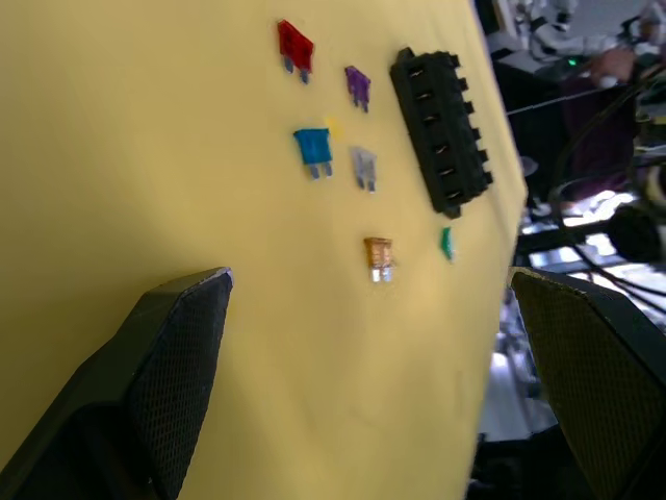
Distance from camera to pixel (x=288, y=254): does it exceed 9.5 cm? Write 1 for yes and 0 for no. 1
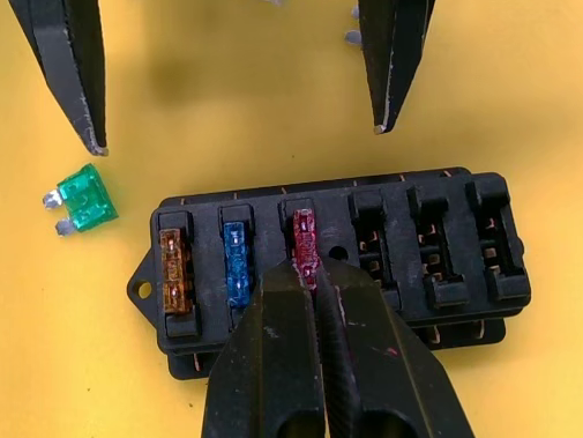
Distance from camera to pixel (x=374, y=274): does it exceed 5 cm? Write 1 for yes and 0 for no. 1
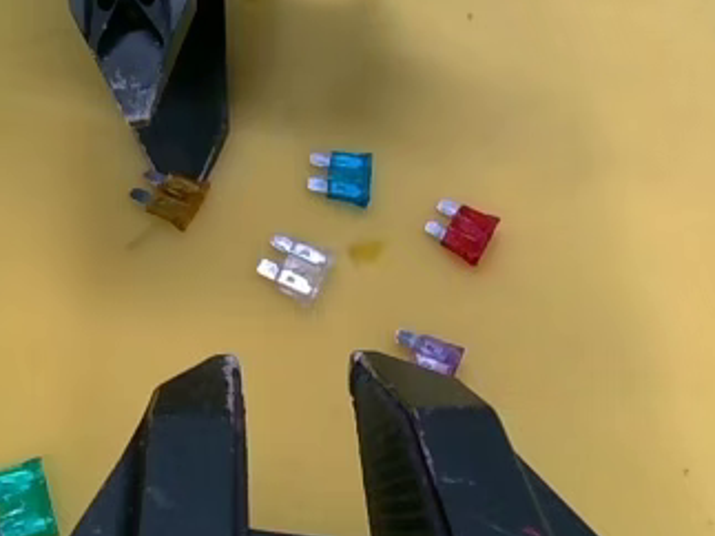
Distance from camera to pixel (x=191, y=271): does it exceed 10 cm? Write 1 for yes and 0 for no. 1
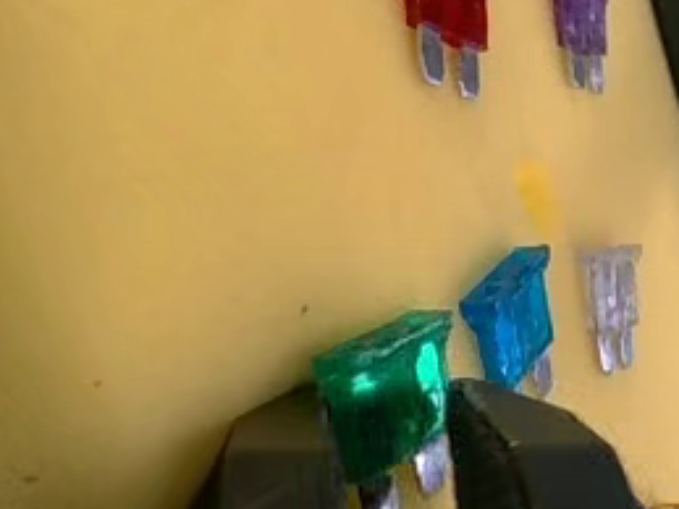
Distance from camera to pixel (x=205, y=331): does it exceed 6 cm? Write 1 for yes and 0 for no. 1
